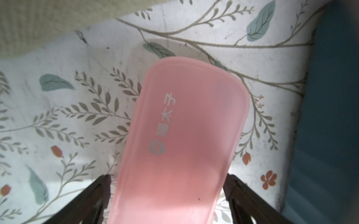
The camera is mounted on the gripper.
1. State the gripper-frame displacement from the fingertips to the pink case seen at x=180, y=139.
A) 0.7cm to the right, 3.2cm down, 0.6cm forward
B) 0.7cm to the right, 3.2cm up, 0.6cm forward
B
